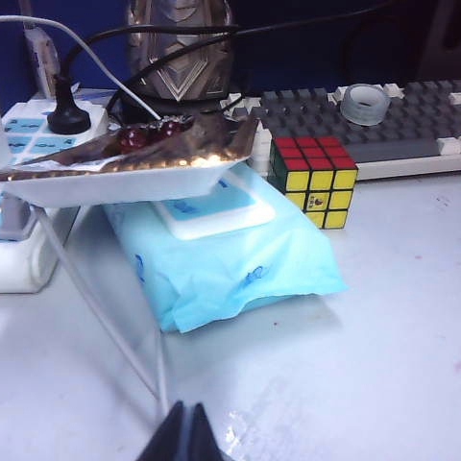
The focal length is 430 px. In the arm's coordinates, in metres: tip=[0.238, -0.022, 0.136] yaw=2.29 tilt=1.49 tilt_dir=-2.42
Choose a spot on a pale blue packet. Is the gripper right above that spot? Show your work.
Pale blue packet: pixel (224, 254)
Going straight down, the gripper lands: below the picture
Gap right in the picture: about 0.004 m
Gap up in the picture: about 0.143 m
Picture right, in the arm's axes = (cos(yaw), sin(yaw)) = (cos(2.29), sin(2.29)) = (-0.659, 0.752)
Picture up, in the arm's axes = (-sin(yaw), cos(yaw)) = (-0.752, -0.659)
Move = gap right * picture right + gap up * picture up = 0.004 * (-0.659, 0.752) + 0.143 * (-0.752, -0.659) = (-0.110, -0.091) m
Target = tip + move = (0.238, -0.022) + (-0.110, -0.091) = (0.128, -0.113) m
Length of the move = sqrt((-0.110)^2 + (-0.091)^2) = 0.143 m
Lined up (within 0.02 m)? 0.143 >= 0.02, so no
